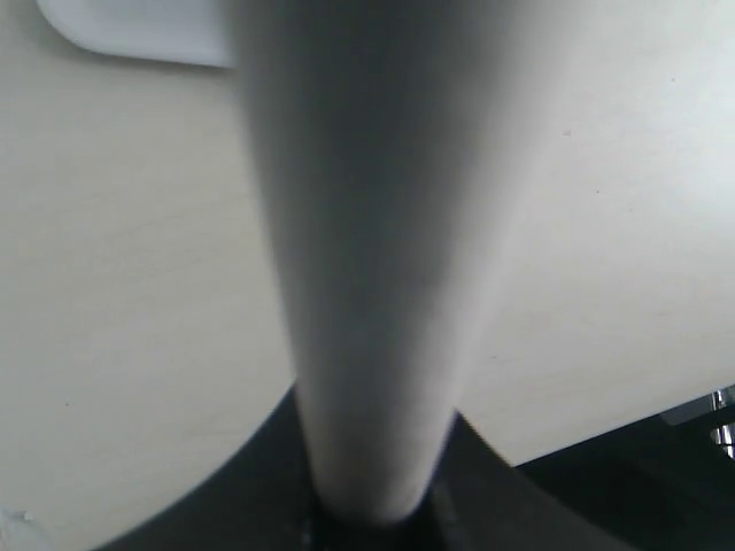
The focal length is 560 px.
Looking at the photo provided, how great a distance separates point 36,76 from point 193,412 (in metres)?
0.178

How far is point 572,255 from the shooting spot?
0.336 m

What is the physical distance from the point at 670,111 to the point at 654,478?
309 mm

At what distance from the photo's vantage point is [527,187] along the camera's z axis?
0.328 m

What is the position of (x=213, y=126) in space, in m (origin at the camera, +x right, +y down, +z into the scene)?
(-0.077, -0.062, 0.285)

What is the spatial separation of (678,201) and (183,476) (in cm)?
32.6

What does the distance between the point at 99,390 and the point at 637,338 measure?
12.10 inches

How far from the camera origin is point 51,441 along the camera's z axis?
0.276m

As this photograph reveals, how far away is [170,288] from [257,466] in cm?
22.6

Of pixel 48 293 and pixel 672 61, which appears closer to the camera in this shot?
pixel 48 293

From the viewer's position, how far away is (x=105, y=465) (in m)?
0.283

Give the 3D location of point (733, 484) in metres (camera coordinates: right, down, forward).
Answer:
(0.291, 0.186, 0.450)

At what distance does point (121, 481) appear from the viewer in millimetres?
285

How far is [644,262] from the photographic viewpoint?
34.8 centimetres

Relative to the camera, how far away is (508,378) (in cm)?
33.3

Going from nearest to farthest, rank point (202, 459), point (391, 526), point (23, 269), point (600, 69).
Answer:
1. point (391, 526)
2. point (23, 269)
3. point (202, 459)
4. point (600, 69)

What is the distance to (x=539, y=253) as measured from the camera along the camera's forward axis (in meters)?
0.330

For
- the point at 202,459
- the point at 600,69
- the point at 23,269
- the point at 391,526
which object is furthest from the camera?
the point at 600,69

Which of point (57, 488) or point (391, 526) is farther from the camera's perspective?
point (57, 488)

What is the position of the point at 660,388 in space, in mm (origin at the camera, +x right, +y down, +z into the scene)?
(185, 87, 358)

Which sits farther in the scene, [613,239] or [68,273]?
[613,239]

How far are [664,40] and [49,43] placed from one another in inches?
13.16

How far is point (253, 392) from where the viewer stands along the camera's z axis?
0.297 m
